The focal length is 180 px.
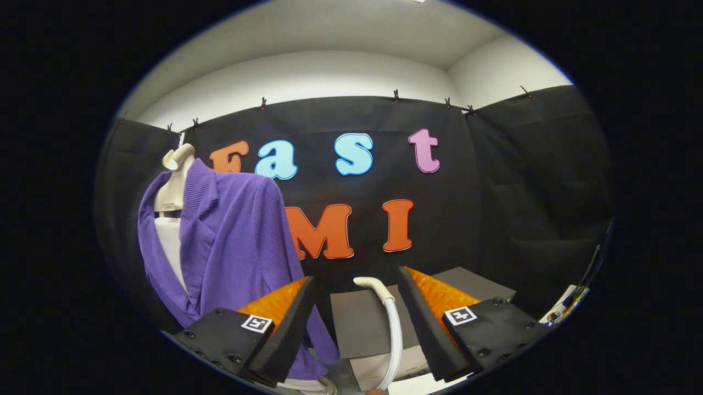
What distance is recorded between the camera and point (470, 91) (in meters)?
1.068

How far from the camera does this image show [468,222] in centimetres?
101.2

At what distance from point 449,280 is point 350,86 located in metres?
1.380

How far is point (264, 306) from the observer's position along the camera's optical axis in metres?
0.087

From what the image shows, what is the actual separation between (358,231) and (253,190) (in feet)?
2.411

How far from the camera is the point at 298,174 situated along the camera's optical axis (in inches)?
34.14

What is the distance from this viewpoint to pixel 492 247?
92.6 centimetres

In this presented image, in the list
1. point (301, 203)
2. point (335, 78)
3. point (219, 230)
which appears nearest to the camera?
point (219, 230)

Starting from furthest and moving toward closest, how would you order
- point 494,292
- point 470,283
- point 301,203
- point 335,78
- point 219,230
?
point 335,78
point 301,203
point 470,283
point 494,292
point 219,230

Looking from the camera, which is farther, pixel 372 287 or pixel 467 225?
pixel 467 225

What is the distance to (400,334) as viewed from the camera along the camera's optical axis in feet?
0.942

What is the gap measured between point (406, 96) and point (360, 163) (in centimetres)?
77.2

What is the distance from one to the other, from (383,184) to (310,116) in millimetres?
605

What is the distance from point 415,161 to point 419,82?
946 mm

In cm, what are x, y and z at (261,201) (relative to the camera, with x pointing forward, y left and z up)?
(22.9, 13.2, 0.6)

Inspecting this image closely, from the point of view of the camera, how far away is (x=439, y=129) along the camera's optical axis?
1008 millimetres

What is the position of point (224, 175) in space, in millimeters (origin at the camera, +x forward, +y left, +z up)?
(223, 206, 52)

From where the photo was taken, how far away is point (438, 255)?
0.988 m

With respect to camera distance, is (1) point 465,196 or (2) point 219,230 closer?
(2) point 219,230

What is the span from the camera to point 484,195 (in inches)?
39.98

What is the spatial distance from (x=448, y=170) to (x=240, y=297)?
1176 mm

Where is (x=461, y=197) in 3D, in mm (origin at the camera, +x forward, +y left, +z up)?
(1009, -669, 51)

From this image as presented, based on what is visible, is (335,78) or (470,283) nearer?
(470,283)
